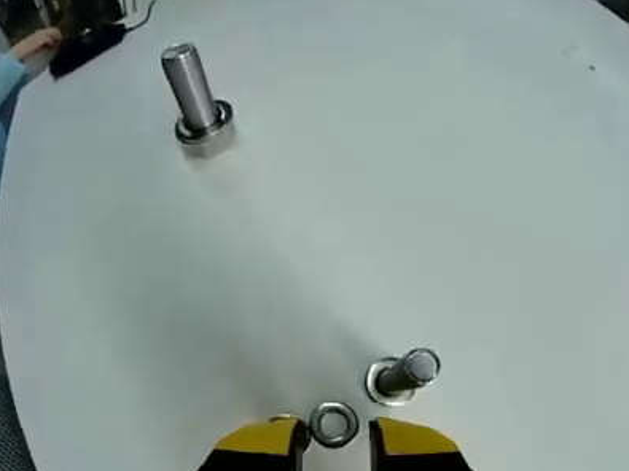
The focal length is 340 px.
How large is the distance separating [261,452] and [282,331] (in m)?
0.061

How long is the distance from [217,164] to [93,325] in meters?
0.114

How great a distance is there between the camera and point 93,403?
0.406 feet

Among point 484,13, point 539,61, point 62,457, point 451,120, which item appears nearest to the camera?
point 62,457

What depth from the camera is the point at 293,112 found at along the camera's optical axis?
0.206 metres

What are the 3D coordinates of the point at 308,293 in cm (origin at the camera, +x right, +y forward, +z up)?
(-0.3, 14.6, -2.5)

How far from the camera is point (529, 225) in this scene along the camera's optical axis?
0.156 metres

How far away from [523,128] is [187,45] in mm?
215

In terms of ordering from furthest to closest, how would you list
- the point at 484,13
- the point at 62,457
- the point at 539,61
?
the point at 484,13 → the point at 539,61 → the point at 62,457

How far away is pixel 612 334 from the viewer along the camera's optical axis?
12.2 centimetres

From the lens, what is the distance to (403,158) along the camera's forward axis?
0.595 ft

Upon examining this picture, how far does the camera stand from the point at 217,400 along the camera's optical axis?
124 millimetres

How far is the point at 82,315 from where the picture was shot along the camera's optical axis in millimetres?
147

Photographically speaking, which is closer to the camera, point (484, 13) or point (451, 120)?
point (451, 120)

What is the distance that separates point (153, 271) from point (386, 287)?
114 mm

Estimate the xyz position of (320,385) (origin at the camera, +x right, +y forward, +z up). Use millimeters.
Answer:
(2, 126, -60)

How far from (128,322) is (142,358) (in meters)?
0.021

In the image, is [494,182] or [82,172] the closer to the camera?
[494,182]

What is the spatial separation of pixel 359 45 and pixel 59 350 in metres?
0.302

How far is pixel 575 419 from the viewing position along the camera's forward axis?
0.104 meters

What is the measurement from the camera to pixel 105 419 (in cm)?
12.0

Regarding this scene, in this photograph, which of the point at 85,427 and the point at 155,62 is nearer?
the point at 85,427

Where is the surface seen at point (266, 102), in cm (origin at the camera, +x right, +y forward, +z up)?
(-3.2, 21.4, 9.0)
